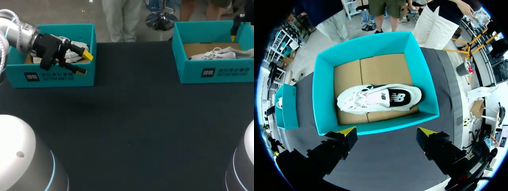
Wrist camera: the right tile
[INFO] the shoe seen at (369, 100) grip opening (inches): 2.8
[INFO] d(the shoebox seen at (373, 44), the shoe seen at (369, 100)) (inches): 8.2
